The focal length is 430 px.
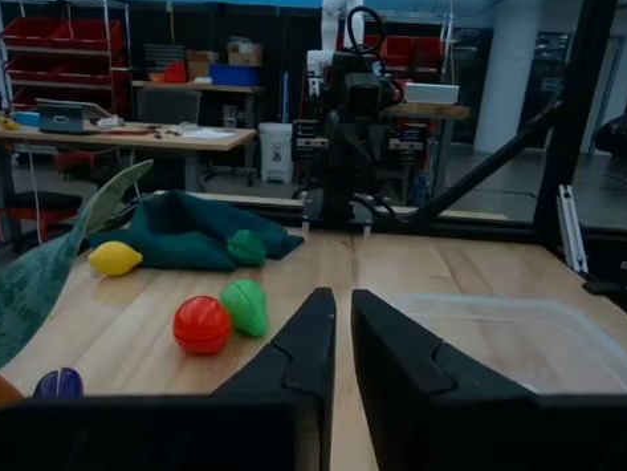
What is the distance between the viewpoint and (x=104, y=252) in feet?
1.778

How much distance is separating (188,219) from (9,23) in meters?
6.513

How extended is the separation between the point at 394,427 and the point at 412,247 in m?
0.653

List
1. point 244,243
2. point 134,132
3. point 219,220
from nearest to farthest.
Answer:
1. point 244,243
2. point 219,220
3. point 134,132

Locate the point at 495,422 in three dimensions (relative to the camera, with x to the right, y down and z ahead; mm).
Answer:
(18, 18, 42)

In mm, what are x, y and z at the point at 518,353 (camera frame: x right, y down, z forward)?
(205, 118, 429)

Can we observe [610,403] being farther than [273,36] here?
No

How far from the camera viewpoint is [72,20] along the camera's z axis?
532.4cm

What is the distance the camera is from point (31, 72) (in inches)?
213.73

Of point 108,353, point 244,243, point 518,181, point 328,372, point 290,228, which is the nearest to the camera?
point 328,372

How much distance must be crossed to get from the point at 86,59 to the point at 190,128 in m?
3.681

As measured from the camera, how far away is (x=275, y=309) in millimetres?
487

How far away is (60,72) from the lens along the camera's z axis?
5.448m

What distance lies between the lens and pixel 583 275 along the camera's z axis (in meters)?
0.651

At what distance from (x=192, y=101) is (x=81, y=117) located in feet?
3.262

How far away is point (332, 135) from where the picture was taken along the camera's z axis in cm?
57.3

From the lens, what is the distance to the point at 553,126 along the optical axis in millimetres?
712

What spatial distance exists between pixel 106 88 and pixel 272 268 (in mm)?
5922

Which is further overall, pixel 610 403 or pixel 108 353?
pixel 108 353

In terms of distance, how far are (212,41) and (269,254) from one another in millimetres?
5742

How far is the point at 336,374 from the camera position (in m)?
0.383

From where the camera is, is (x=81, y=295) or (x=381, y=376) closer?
(x=381, y=376)

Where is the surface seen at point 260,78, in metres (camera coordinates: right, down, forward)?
(-0.714, -2.097, 5.746)
